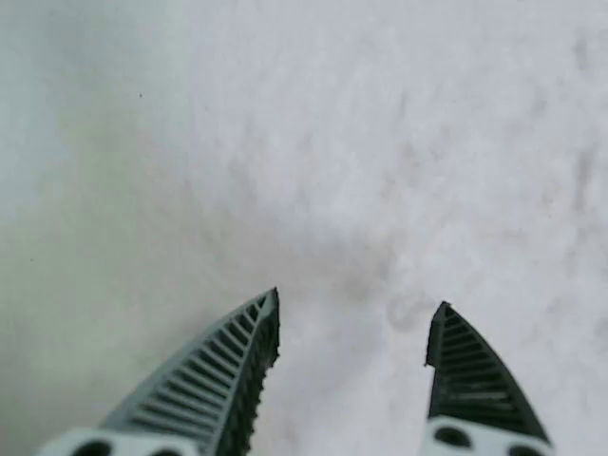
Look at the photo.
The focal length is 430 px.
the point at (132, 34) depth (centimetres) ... 15
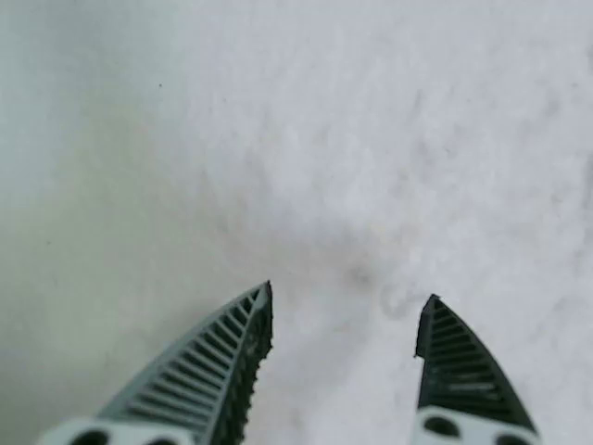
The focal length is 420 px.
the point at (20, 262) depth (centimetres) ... 15
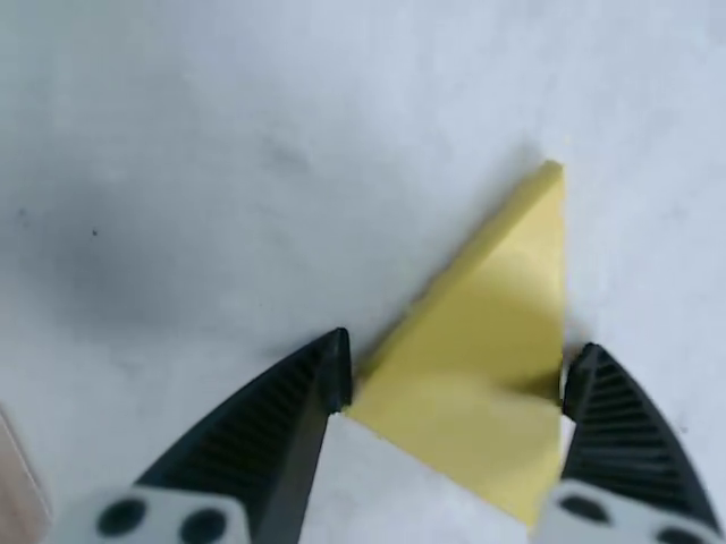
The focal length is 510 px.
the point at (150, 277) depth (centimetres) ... 13
